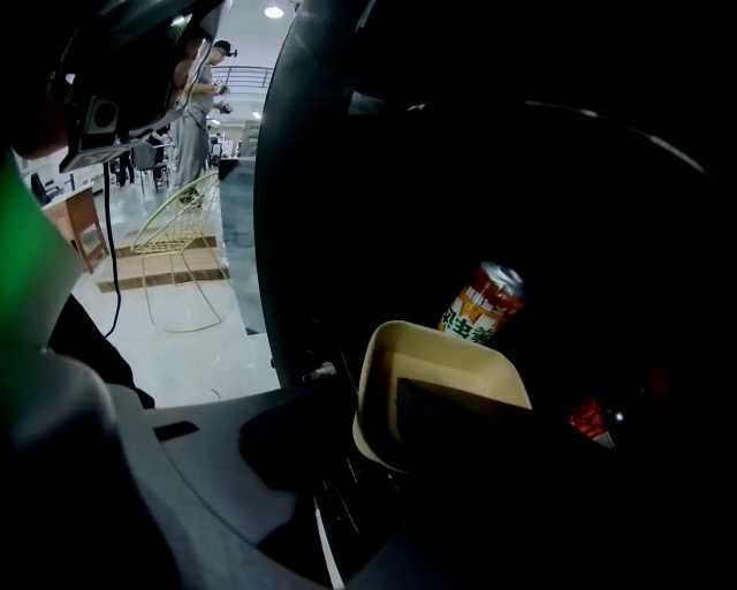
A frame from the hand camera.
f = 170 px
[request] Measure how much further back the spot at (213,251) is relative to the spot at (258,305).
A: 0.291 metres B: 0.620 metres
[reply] A: 0.291 metres
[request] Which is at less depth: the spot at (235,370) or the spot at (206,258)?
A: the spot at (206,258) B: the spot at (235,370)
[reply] B: the spot at (235,370)
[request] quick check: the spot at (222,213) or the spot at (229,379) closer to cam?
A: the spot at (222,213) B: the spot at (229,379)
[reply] A: the spot at (222,213)
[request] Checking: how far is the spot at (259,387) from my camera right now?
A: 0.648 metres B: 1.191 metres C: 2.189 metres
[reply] A: 0.648 metres
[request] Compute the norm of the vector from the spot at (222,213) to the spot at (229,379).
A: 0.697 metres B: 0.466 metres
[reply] A: 0.697 metres
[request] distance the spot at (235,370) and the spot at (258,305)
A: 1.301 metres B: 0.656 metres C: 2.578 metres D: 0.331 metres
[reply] D: 0.331 metres
